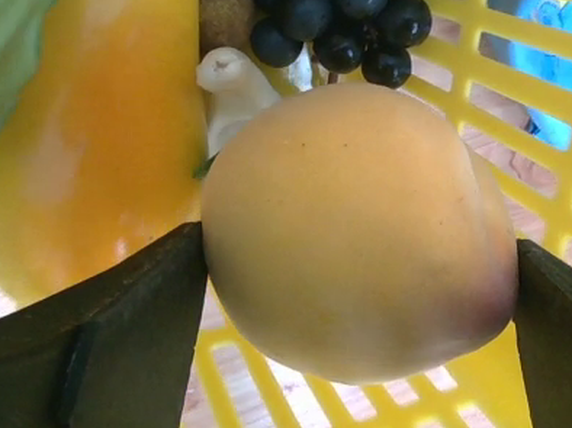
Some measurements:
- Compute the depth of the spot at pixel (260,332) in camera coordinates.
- 12.5 cm
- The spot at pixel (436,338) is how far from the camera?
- 11.2 cm
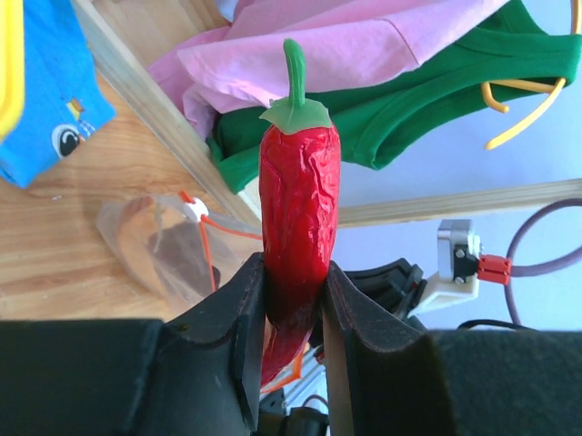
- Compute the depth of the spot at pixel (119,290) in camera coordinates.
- 42.6 cm
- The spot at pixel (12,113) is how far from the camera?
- 13.5 cm
